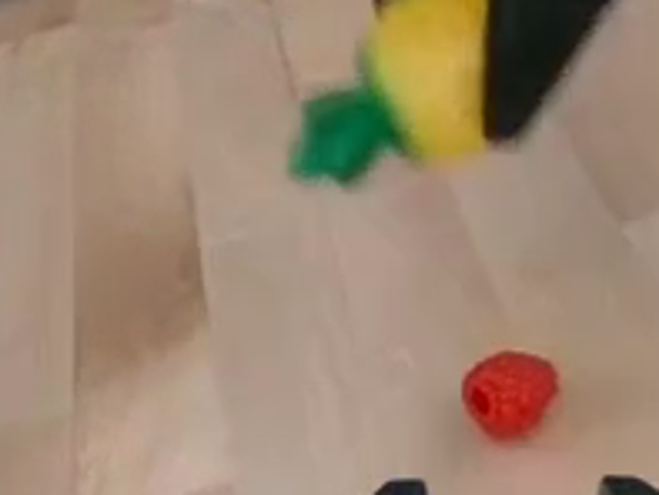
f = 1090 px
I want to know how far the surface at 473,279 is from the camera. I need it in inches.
13.8

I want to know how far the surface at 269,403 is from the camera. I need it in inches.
13.0

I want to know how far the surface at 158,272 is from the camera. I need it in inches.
15.4

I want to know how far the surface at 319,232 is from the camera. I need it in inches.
15.2

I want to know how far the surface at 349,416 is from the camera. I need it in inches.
12.5

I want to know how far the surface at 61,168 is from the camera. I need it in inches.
17.9

